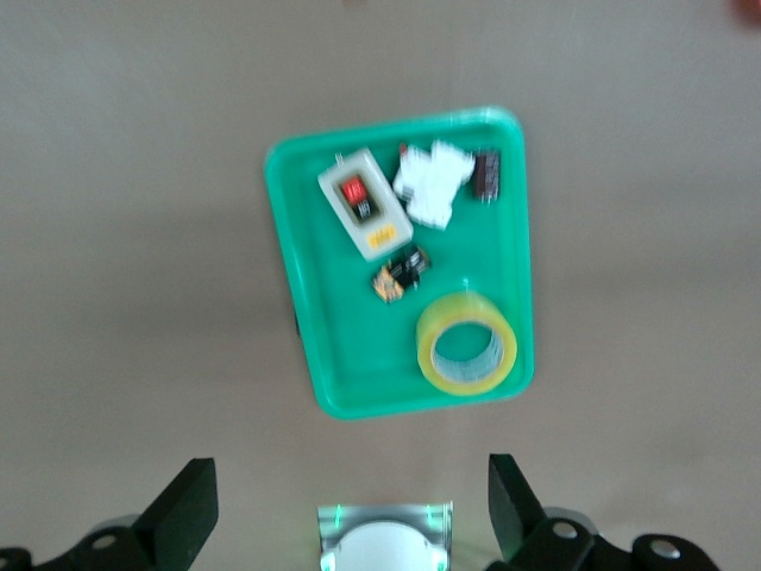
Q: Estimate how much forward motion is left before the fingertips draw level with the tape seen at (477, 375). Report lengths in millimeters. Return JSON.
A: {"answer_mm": 370}
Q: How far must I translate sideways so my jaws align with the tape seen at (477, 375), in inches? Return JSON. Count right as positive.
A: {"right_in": 4.7}
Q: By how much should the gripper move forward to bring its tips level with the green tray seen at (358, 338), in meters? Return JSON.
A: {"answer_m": 0.392}
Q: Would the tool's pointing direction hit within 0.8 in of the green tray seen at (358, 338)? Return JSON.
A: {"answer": false}
